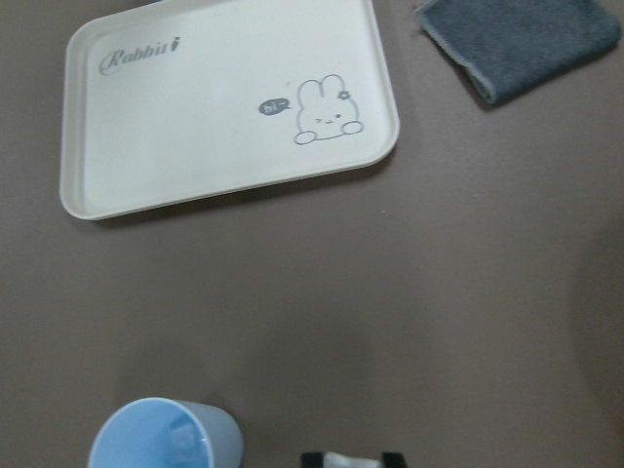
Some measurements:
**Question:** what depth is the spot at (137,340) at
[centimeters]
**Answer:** It's about 36.5 cm away.

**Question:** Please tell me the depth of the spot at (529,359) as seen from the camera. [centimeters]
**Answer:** 31.0 cm or so.

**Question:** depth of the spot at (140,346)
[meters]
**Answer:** 0.363 m from the camera.

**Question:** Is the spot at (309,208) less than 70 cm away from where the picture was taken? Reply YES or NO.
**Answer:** YES

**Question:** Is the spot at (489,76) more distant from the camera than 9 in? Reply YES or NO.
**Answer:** YES

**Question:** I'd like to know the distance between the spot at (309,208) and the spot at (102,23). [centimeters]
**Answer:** 30.5 cm

